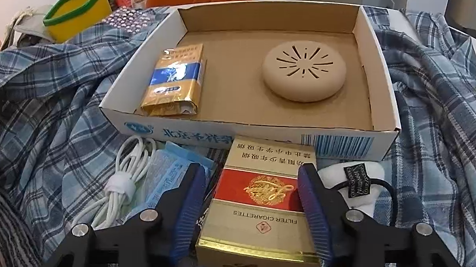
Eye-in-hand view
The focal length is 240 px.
The blue tissue pack near x=169, y=176 sits, compared with the beige round disc, to the left in the photo.
The horizontal direction the blue plaid shirt near x=54, y=109 must move in the image to reach the blue tissue pack near x=169, y=176 is right.
The cardboard tray near x=382, y=77, compared to the red-gold cigarette pack near x=264, y=207, appears on the right side in the image.
